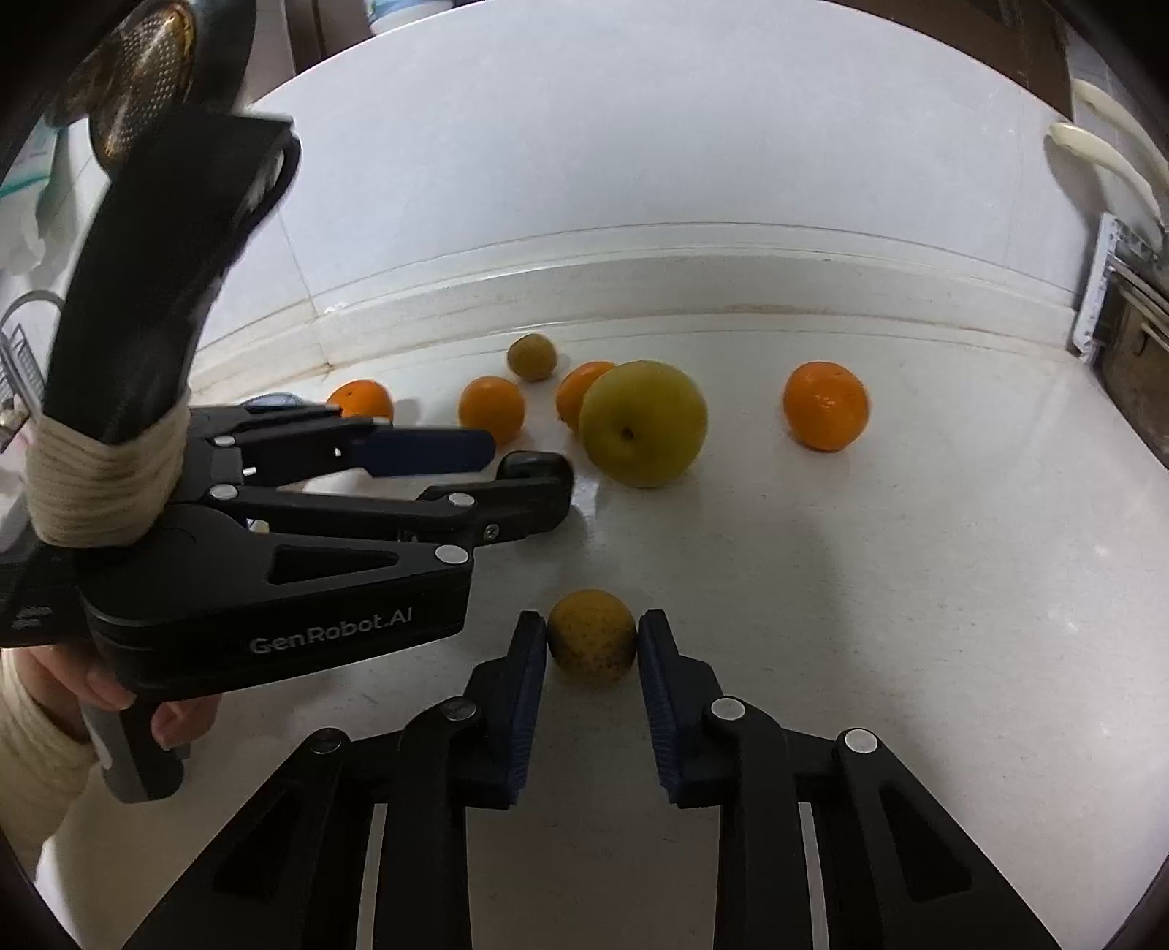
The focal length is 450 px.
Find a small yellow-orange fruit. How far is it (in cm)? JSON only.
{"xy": [591, 638], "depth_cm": 11.5}
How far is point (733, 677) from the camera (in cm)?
12.1
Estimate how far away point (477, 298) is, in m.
0.278
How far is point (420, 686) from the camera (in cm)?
13.0
